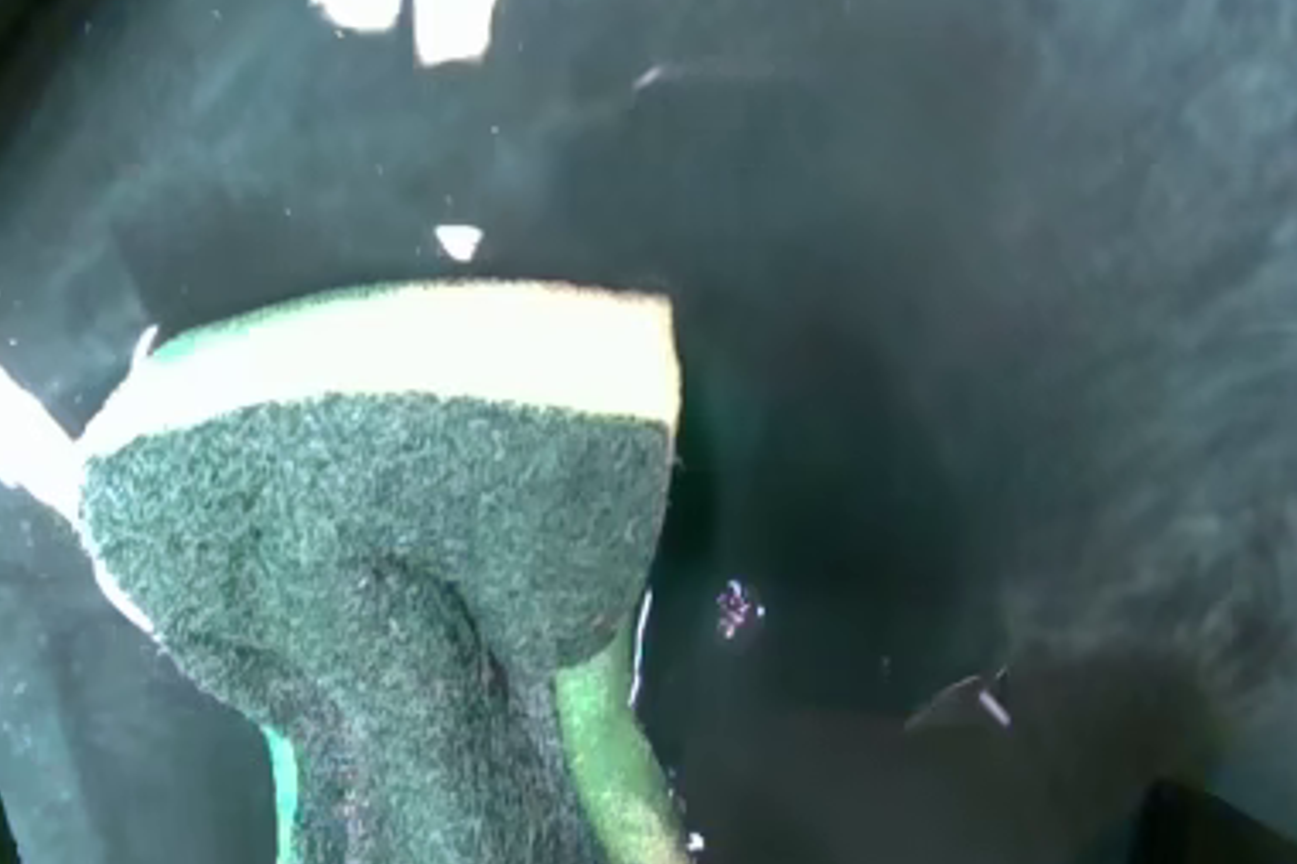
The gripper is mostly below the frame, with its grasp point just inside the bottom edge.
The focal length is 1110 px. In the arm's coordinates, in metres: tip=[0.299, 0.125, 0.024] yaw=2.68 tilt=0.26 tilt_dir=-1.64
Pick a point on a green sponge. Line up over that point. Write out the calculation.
Green sponge: at (407, 623)
Where the gripper would land: (579, 789)
Error right in the image ≈ -0.015 m
Error up in the image ≈ 0.017 m
Image right, in the arm's axes = (cos(yaw), sin(yaw)) = (cos(2.68), sin(2.68)) = (-0.895, 0.445)
Image up, in the arm's axes = (-sin(yaw), cos(yaw)) = (-0.445, -0.895)
Move = error right * image right + error up * image up = -0.015 * (-0.895, 0.445) + 0.017 * (-0.445, -0.895) = (0.006, -0.022) m
Goal = tip + move = (0.299, 0.125) + (0.006, -0.022) = (0.305, 0.103) m
Length of the move = sqrt(0.006^2 + (-0.022)^2) = 0.023 m
Already lined up (within 0.02 m)? 0.023 >= 0.02, so no
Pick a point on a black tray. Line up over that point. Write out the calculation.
Black tray: at (1192, 244)
Where the gripper would land: (579, 789)
Error right in the image ≈ 0.059 m
Error up in the image ≈ 0.050 m
Image right, in the arm's axes = (cos(yaw), sin(yaw)) = (cos(2.68), sin(2.68)) = (-0.895, 0.445)
Image up, in the arm's axes = (-sin(yaw), cos(yaw)) = (-0.445, -0.895)
Move = error right * image right + error up * image up = 0.059 * (-0.895, 0.445) + 0.050 * (-0.445, -0.895) = (-0.075, -0.018) m
Goal = tip + move = (0.299, 0.125) + (-0.075, -0.018) = (0.224, 0.107) m
Length of the move = sqrt((-0.075)^2 + (-0.018)^2) = 0.077 m
Already lined up (within 0.02 m)? 0.077 >= 0.02, so no
